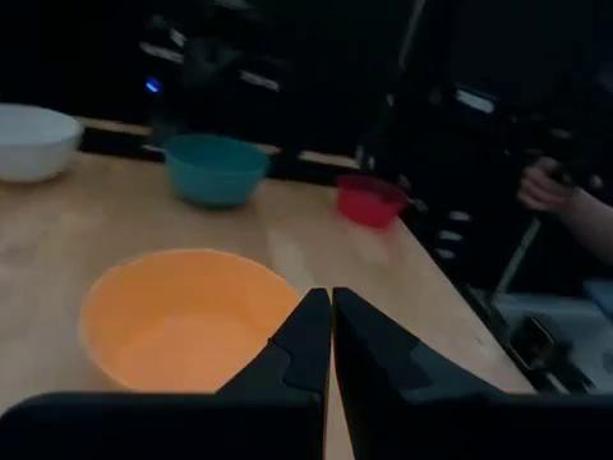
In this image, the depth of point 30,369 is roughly 312 mm.
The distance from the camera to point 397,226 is 614 mm.
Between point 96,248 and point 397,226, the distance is 403 mm.
